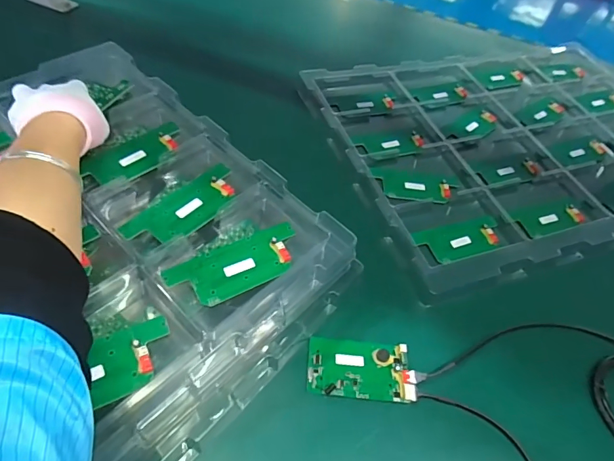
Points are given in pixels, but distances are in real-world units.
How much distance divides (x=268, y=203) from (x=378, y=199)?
165 millimetres

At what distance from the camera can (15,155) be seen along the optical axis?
329 millimetres

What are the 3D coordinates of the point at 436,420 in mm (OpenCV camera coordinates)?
(130, 191, 413)

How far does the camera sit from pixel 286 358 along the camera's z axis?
0.427 m

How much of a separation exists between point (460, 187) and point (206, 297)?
1.402ft

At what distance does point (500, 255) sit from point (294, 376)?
31.6cm

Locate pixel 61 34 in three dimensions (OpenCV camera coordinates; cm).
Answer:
(-47.5, -38.0, 79.8)

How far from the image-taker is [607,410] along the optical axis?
17.11 inches

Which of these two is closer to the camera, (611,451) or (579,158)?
(611,451)

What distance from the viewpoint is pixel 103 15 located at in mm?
795

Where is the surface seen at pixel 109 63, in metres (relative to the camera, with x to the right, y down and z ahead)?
(-0.261, -0.221, 0.546)

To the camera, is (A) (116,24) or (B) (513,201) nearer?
(B) (513,201)

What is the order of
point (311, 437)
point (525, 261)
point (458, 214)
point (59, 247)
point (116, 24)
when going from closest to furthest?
point (59, 247) < point (311, 437) < point (525, 261) < point (458, 214) < point (116, 24)

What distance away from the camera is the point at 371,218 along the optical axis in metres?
0.567

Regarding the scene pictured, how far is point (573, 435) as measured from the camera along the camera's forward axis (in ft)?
1.399

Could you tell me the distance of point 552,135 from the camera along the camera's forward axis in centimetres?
72.8

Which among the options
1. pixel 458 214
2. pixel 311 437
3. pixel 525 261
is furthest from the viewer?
pixel 458 214

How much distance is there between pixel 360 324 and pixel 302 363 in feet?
0.275

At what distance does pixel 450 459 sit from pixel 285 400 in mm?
168

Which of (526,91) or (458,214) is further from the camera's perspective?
(526,91)

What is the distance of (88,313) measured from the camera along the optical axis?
1.222 feet

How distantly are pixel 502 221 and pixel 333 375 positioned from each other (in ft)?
1.100

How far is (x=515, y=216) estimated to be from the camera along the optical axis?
60.3 centimetres
